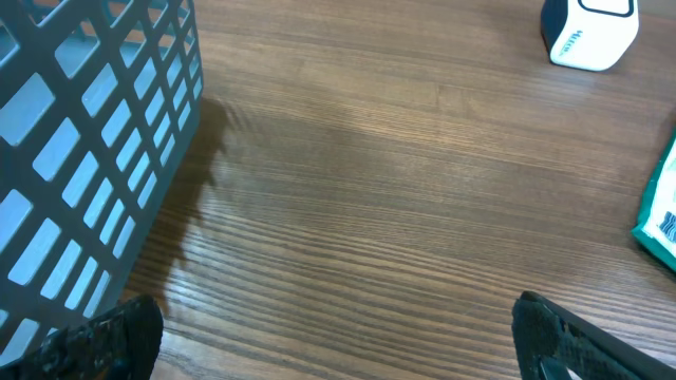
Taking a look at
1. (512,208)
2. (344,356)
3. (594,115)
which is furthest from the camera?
(594,115)

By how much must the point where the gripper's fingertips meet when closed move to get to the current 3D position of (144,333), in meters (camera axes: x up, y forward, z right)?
(-0.002, -0.011, -0.047)

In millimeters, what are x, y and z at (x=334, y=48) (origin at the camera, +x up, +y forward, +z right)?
(179, 428, -7)

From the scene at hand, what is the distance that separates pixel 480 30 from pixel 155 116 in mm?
451

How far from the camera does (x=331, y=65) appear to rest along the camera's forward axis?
408mm

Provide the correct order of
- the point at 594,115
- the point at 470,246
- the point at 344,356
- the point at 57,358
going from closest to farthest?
1. the point at 57,358
2. the point at 344,356
3. the point at 470,246
4. the point at 594,115

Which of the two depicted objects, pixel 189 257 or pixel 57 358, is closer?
pixel 57 358

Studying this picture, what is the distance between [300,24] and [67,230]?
1.248ft

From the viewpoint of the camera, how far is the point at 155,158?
0.789 ft

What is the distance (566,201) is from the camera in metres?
0.334

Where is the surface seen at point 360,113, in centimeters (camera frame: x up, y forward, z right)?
(8.3, 37.0, 2.3)

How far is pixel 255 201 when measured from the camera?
0.298 meters

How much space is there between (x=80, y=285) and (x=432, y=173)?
285 millimetres

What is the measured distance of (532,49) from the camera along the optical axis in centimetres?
47.3

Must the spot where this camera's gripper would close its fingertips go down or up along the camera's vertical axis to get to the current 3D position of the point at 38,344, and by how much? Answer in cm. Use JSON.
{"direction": "down", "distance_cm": 3.7}

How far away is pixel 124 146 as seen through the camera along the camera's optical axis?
0.208m

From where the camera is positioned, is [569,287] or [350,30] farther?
[350,30]

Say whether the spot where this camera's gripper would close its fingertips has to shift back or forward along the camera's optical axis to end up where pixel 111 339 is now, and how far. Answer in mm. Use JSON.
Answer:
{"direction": "back", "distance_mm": 22}

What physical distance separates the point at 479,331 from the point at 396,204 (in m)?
0.121

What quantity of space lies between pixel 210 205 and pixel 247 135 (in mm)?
83

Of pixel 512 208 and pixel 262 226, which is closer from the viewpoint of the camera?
pixel 262 226

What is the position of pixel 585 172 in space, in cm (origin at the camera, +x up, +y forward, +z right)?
(1.9, 35.8, 25.9)

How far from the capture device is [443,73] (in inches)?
16.62

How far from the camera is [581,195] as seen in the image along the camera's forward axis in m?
0.339

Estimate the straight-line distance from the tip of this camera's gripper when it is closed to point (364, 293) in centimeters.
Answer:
17.6

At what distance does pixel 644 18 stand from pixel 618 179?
1.289 ft

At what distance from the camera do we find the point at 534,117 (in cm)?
39.6
